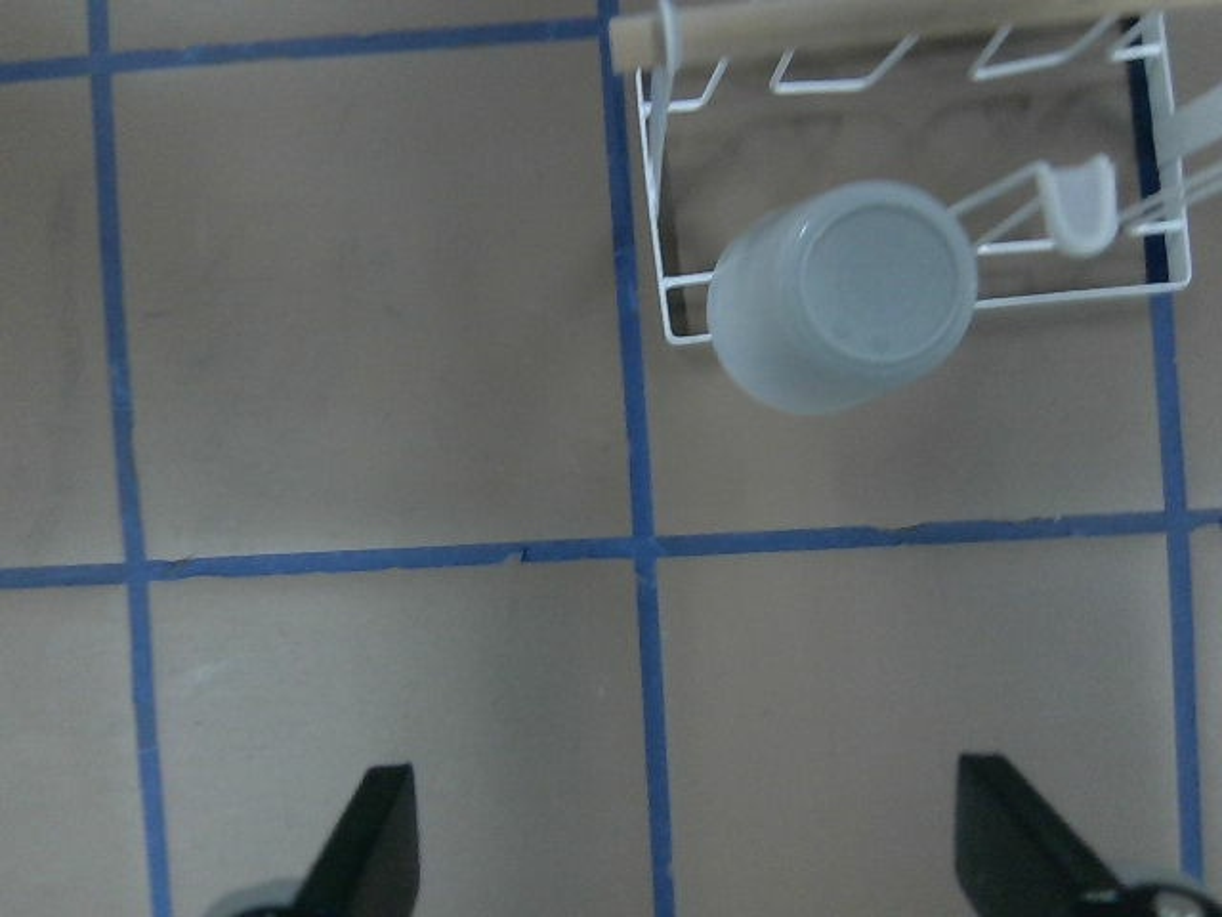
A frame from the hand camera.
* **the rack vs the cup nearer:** cup
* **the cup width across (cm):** 6.0
